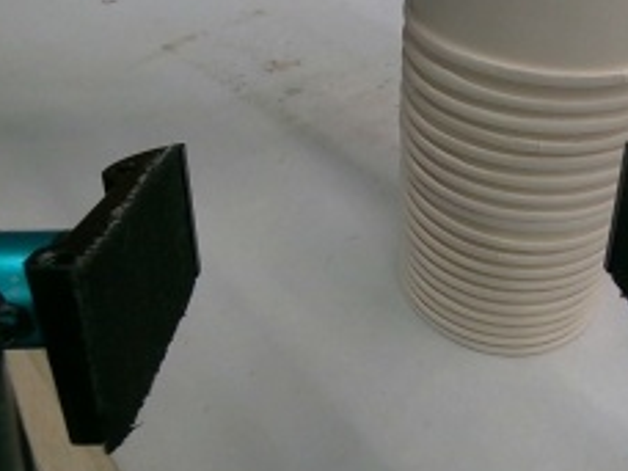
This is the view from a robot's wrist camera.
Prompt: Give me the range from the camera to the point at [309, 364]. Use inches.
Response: 7.7 in

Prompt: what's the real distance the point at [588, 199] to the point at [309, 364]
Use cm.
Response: 9.9 cm

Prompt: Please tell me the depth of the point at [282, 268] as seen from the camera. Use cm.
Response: 22.5 cm

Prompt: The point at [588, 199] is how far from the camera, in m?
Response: 0.151 m

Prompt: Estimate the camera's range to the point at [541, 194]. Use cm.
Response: 14.9 cm

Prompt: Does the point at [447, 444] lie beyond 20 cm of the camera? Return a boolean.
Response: false

